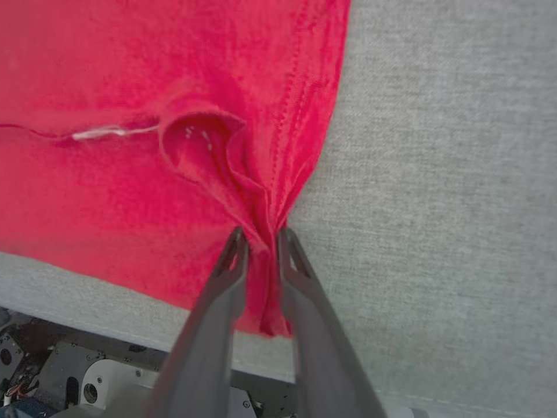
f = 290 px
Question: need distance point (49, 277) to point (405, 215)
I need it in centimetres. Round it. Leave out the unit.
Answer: 18

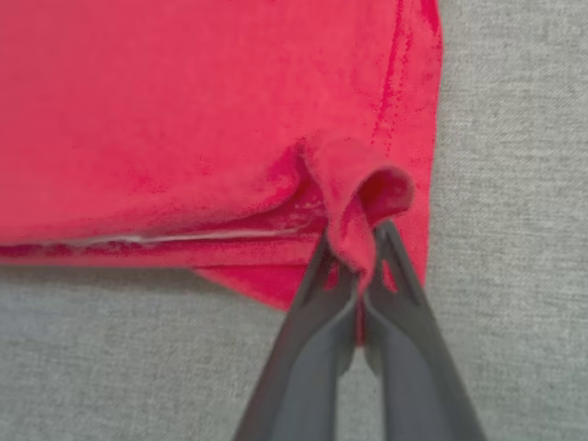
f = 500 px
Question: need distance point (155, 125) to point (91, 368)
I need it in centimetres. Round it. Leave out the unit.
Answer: 8

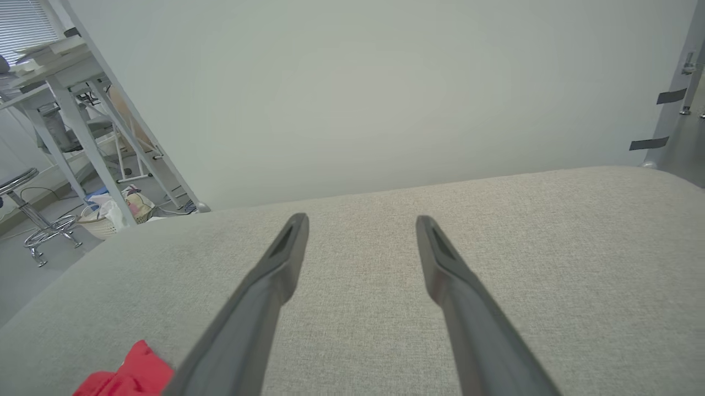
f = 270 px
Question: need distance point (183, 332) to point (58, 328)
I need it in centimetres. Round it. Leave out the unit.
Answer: 25

